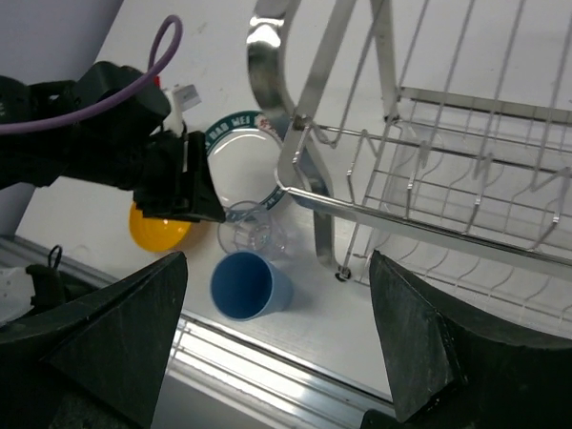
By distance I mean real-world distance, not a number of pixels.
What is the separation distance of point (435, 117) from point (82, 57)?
0.78 meters

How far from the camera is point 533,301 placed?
466mm

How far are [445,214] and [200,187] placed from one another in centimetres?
34.1

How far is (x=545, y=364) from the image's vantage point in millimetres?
45

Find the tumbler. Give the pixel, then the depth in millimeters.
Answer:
(248,286), 550 millimeters

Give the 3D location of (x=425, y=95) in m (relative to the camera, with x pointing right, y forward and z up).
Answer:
(0.212, 0.564, 0.180)

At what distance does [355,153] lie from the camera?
0.60 meters

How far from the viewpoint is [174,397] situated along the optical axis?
22.95 inches

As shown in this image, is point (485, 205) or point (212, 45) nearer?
point (485, 205)

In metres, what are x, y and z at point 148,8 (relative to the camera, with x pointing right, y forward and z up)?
(-0.307, 0.832, 0.460)

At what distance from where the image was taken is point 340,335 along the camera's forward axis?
0.53 meters

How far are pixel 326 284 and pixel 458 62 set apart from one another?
404mm

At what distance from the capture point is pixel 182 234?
0.63 meters

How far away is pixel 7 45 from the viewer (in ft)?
2.36

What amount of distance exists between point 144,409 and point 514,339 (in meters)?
0.10

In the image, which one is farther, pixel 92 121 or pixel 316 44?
pixel 316 44

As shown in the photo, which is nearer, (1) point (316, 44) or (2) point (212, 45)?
(1) point (316, 44)

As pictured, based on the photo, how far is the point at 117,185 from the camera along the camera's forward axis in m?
0.39
